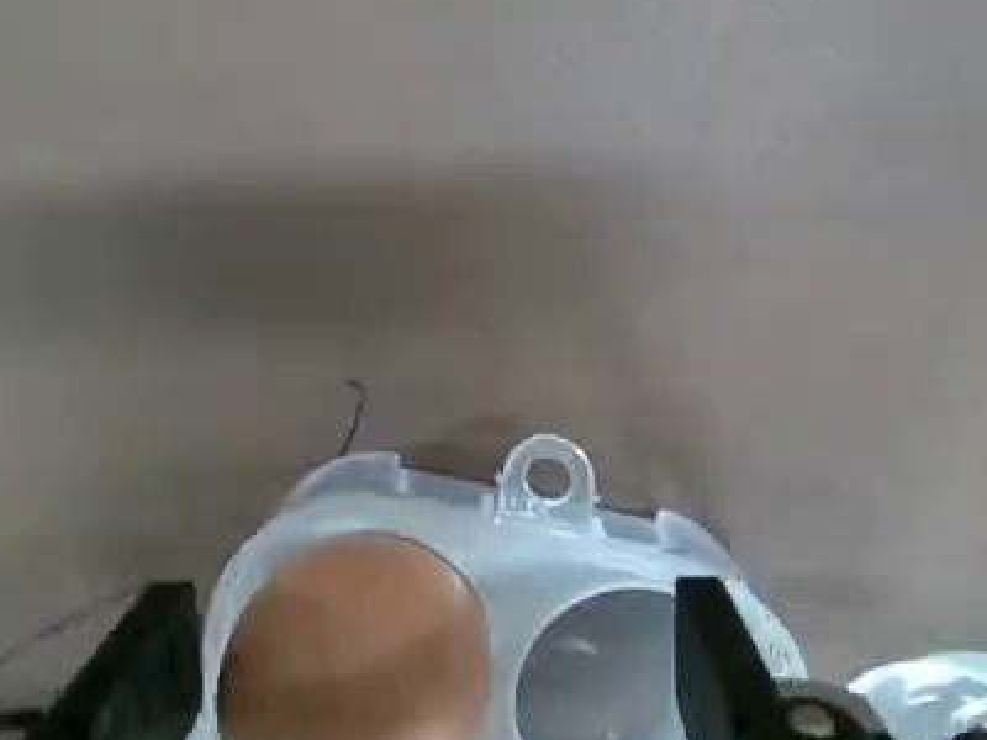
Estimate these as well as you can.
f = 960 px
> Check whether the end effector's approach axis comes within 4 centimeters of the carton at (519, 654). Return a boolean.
True
